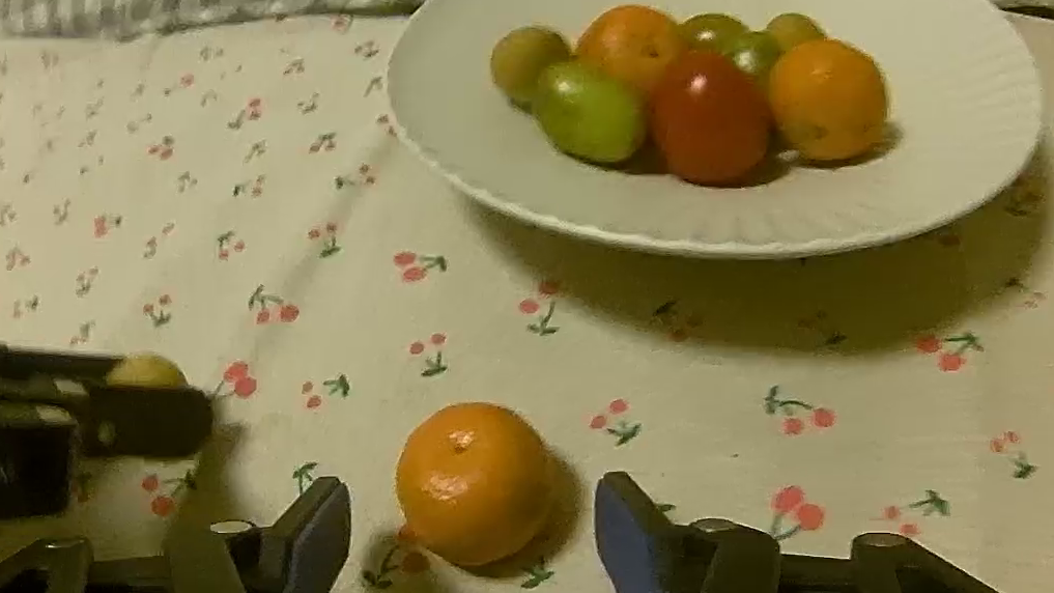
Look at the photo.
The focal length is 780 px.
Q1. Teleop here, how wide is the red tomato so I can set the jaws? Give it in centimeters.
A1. 3.7

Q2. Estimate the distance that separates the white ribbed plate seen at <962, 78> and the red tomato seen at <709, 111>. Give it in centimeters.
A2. 9.4

